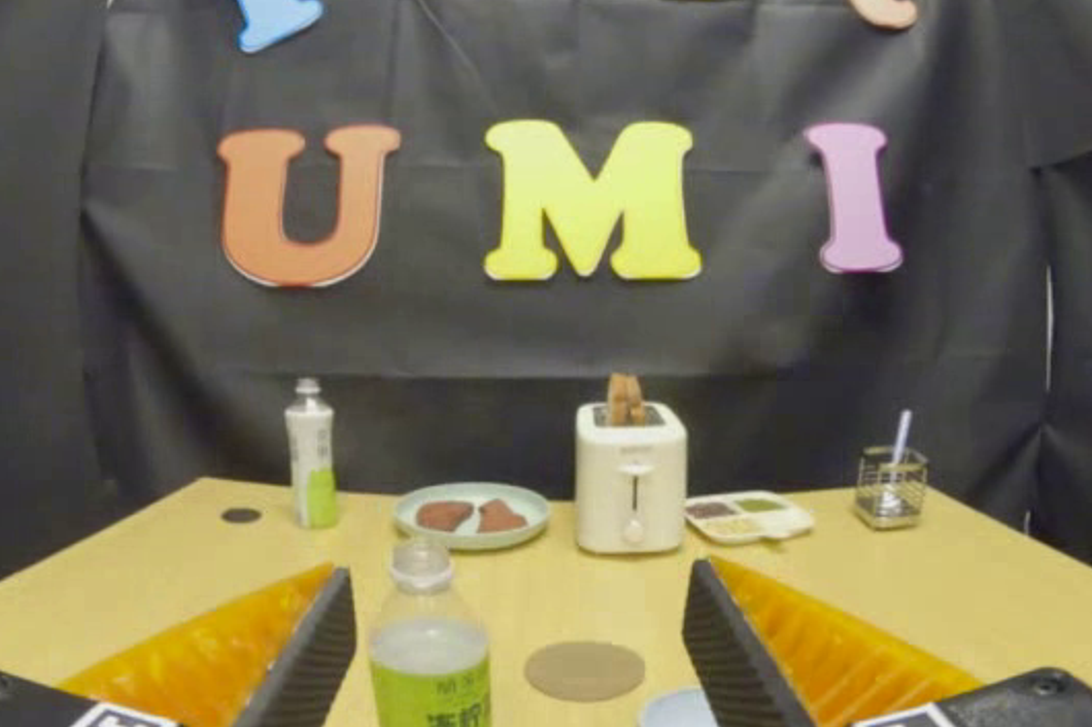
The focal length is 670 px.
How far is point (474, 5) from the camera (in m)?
1.044
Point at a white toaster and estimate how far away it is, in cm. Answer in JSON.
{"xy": [627, 456], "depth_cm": 69.9}
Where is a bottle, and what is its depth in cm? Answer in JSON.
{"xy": [425, 641], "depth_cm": 26.2}
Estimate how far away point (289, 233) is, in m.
1.006
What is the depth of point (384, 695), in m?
0.263
